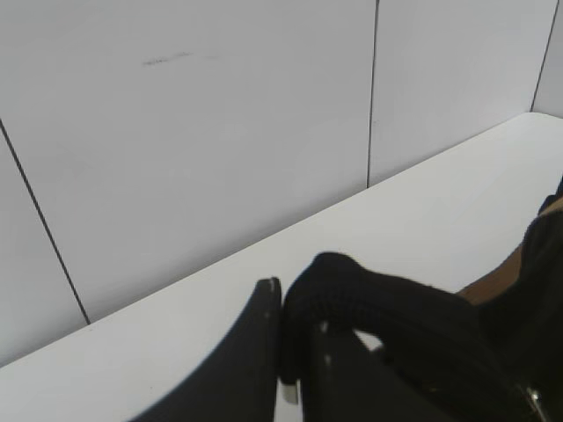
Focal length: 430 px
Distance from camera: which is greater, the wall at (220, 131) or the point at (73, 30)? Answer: the wall at (220, 131)
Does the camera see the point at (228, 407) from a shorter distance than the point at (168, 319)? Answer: yes
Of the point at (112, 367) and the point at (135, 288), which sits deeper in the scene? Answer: the point at (135, 288)
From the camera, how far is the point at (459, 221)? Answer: 493 millimeters
